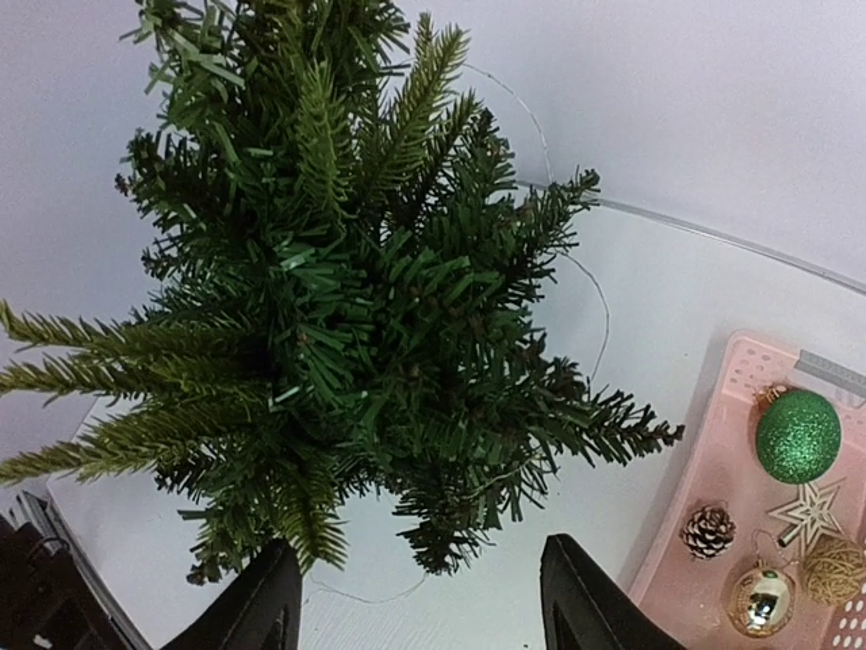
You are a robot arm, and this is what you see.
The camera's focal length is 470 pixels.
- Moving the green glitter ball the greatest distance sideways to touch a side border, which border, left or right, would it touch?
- Left
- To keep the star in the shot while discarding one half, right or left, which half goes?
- Left
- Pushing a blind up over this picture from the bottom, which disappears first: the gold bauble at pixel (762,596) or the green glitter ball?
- The gold bauble
